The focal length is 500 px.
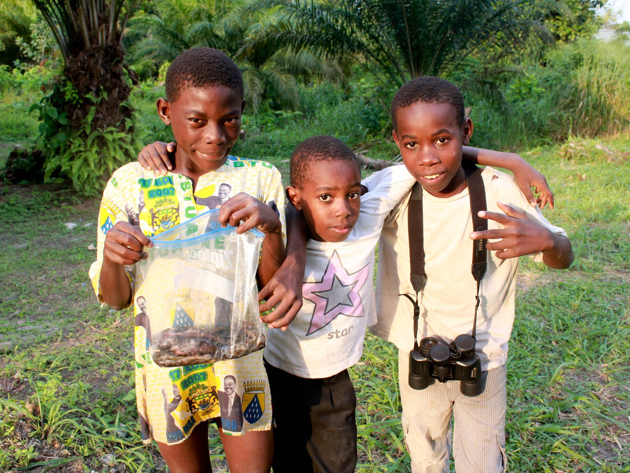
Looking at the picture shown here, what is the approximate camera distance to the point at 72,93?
18.2 ft

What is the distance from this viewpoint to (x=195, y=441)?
149 centimetres

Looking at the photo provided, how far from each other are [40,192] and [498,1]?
6441mm

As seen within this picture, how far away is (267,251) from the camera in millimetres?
1385

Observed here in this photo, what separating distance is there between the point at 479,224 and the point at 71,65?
5.45 m

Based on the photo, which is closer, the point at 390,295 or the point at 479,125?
the point at 390,295

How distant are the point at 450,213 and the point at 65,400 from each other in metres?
2.02

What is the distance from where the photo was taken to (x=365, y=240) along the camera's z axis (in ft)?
5.17

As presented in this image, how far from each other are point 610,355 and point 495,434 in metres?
1.64

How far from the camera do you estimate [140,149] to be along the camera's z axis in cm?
608

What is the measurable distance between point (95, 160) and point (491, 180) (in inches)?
201

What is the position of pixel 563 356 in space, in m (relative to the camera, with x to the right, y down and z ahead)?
(1.44, 0.70, 2.86)

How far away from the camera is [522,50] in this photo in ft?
25.4

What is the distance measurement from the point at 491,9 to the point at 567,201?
10.8 feet

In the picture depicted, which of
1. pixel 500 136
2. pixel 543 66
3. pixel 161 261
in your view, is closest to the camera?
pixel 161 261

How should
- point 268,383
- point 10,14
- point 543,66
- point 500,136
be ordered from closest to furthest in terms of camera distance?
point 268,383, point 500,136, point 543,66, point 10,14

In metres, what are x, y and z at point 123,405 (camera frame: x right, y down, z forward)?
(-0.94, 0.83, 2.50)

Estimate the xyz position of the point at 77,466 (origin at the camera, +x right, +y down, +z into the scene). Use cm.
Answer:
(-99, 96, 212)

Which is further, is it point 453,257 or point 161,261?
point 453,257

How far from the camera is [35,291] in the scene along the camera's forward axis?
3.66 metres

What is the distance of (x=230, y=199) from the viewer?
1221mm

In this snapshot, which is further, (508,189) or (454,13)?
(454,13)

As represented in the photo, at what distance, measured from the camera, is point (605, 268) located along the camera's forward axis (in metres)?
3.96
